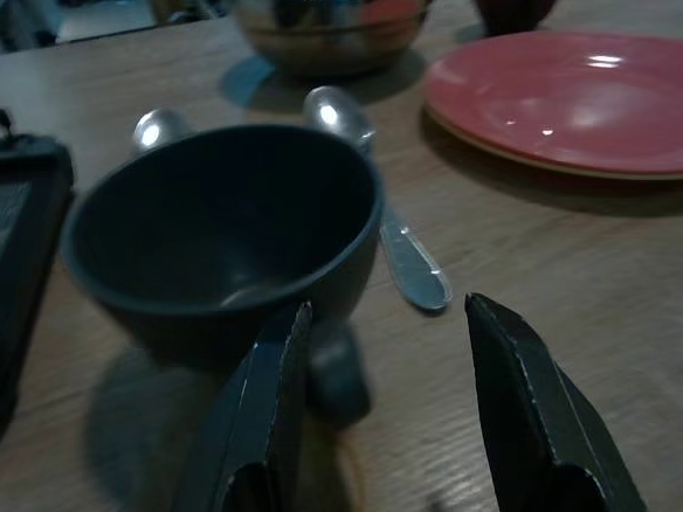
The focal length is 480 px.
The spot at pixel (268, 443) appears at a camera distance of 6.8 centimetres.
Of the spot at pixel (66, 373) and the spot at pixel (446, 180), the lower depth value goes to the spot at pixel (66, 373).
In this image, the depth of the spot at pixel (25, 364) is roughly 19.7 centimetres.
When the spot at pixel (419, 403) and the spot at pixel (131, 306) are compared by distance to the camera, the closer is the spot at pixel (131, 306).
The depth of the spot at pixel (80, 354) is 19.9 centimetres.
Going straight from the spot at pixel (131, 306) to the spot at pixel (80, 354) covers 10.5 centimetres.
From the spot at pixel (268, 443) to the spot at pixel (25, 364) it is 17.5 centimetres.
